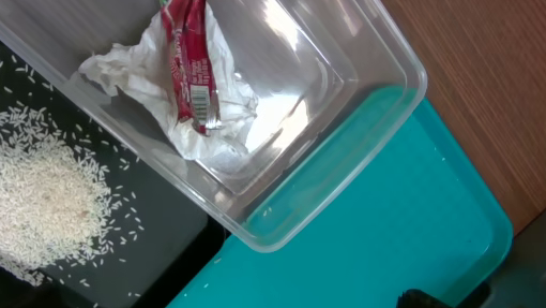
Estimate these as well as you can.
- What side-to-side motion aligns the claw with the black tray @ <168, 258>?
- left: 6.7 cm
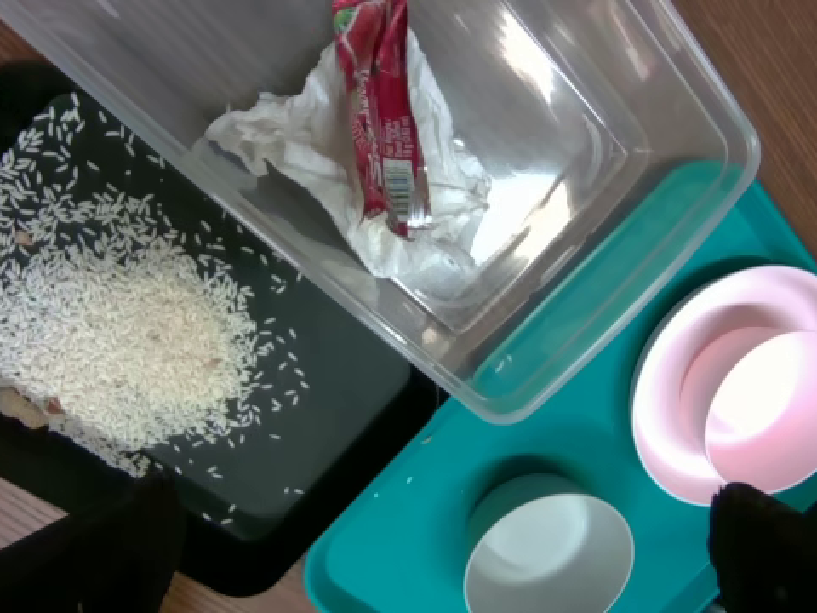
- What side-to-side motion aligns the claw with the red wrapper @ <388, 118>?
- left: 3.0 cm
